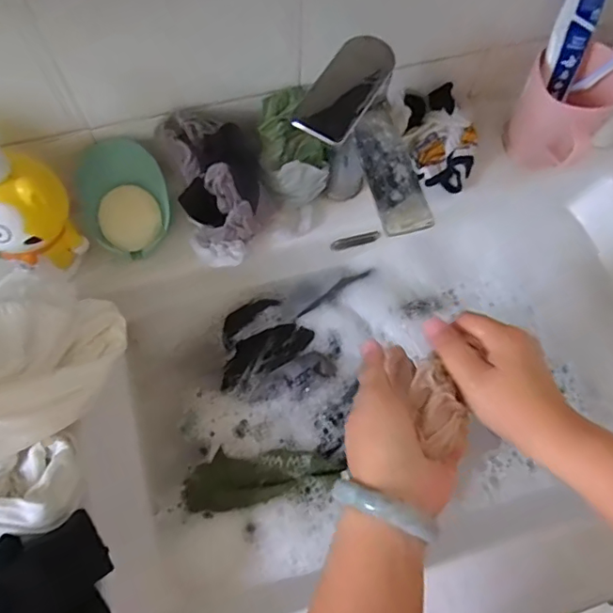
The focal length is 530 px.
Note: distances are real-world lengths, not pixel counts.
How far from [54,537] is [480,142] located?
1.851 feet

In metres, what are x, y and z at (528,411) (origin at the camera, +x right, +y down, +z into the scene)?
(0.148, 0.070, 0.353)

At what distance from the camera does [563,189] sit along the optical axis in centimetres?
63.1

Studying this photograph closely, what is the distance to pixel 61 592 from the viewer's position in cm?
38.7

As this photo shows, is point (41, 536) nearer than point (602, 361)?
Yes

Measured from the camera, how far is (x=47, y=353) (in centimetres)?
42.4

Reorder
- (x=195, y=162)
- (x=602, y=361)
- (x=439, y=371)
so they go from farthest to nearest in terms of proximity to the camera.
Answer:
(x=602, y=361)
(x=195, y=162)
(x=439, y=371)

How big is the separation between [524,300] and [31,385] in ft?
1.645

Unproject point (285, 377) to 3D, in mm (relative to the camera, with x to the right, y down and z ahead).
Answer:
(-22, 72, 542)

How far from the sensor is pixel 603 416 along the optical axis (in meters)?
0.545

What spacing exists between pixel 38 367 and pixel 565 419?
0.386 meters

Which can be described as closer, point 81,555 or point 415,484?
point 415,484

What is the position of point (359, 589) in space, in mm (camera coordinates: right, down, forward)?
(29, 153, 287)

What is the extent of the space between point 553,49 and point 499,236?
196mm

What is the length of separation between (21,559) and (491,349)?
36.8cm

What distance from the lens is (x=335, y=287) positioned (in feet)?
1.947

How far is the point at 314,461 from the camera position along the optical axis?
0.521 meters

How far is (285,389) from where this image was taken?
546mm

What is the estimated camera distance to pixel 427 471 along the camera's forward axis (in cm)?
34.0

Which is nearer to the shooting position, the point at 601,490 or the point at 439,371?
the point at 601,490

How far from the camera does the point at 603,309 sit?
0.597 m

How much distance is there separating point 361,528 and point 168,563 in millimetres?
272

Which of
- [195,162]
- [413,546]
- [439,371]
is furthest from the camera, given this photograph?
[195,162]
